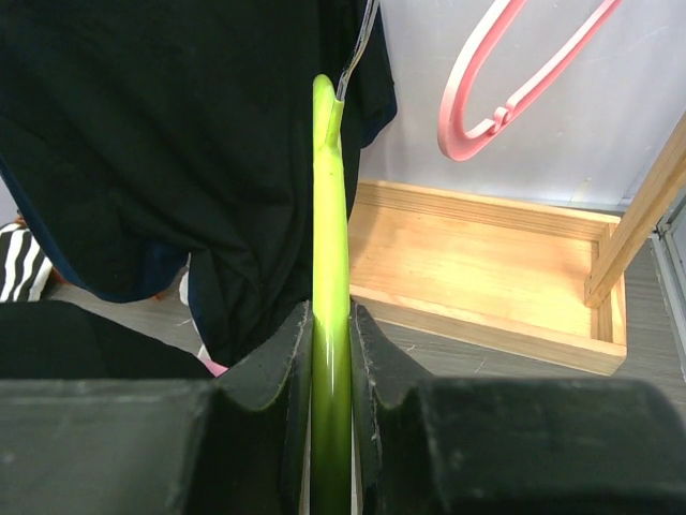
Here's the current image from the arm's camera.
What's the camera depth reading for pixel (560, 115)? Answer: 24 inches.
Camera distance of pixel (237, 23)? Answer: 16 inches.
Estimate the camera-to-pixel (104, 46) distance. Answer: 14 inches.
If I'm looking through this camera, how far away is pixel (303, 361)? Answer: 4 inches.
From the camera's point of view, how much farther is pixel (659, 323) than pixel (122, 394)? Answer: 20 inches.
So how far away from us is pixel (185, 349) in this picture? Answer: 24 inches.
